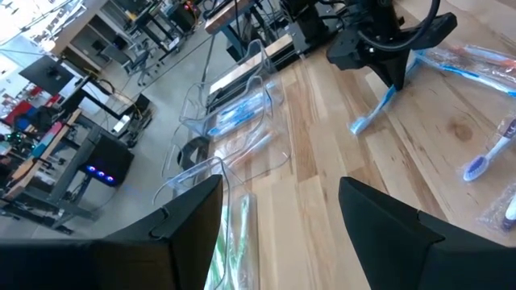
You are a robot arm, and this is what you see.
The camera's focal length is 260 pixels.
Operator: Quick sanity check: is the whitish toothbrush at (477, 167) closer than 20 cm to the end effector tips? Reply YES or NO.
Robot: NO
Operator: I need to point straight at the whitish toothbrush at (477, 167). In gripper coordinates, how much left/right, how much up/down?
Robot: right: 23.8 cm, then down: 6.7 cm
